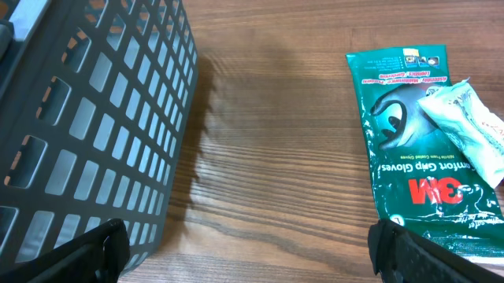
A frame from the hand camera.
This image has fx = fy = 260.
Prompt: how far forward along the tool axis is the green packet seen at x=435, y=196 relative to the finger tips
Response: approx. 17.1 centimetres

Prompt: how far forward along the tool axis is the grey basket seen at x=98, y=69 relative to the finger tips
Response: approx. 11.0 centimetres

Prompt: Give me the side offset to the grey basket seen at x=98, y=69, measured from the fingertips.
Response: left: 10.7 centimetres

Prompt: distance left right from fingers to the green packet seen at x=435, y=196?
Response: right: 21.7 centimetres

